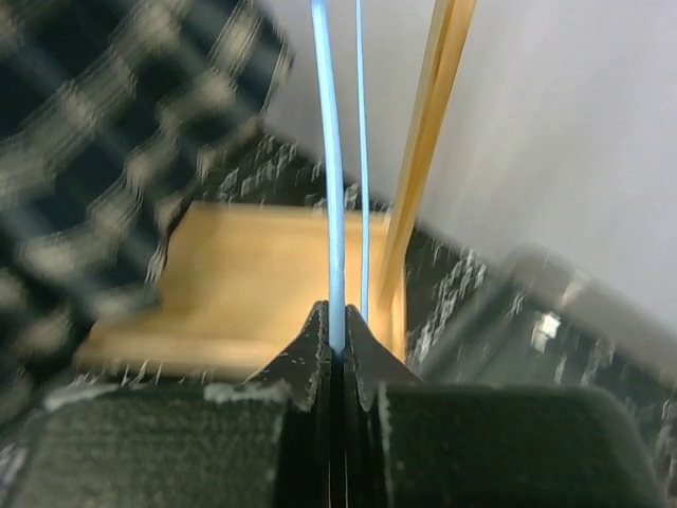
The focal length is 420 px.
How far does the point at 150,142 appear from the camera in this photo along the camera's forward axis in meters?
0.428

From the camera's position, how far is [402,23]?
18.93 inches

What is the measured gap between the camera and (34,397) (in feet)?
1.691

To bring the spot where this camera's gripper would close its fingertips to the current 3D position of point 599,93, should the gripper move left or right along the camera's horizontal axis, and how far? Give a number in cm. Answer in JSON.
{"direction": "right", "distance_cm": 24.8}

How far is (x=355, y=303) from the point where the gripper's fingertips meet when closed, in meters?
0.450

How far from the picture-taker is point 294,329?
1.873 feet

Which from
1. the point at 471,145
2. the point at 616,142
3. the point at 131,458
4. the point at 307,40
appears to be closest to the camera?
the point at 131,458

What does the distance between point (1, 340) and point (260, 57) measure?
0.389m

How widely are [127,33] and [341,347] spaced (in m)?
0.398

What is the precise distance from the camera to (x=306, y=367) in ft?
0.286

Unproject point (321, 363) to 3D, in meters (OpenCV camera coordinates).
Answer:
(-0.005, 0.023, 0.090)

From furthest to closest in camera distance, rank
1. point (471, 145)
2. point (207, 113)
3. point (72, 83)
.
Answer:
point (471, 145)
point (207, 113)
point (72, 83)

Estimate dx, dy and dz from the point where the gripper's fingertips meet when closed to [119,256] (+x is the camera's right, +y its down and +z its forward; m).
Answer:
(-0.211, -0.021, 0.242)

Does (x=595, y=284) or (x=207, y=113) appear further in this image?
(x=595, y=284)

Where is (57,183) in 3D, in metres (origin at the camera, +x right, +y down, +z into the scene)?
(-0.234, -0.061, 0.336)

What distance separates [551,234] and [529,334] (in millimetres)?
146

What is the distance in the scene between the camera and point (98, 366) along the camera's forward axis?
1.770 ft

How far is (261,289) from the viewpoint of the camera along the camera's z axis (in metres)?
0.605

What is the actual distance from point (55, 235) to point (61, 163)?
0.061 meters

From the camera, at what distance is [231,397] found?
0.111ft

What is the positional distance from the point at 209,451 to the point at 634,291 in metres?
0.612

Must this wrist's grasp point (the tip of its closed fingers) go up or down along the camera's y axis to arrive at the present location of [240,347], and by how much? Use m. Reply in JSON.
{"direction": "down", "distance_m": 0.089}

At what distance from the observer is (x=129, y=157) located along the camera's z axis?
405 millimetres

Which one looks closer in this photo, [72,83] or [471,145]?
[72,83]

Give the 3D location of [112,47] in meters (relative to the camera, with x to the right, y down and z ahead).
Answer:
(-0.202, -0.186, 0.360)

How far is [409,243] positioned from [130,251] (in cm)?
41.3

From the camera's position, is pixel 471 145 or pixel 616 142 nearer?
pixel 616 142
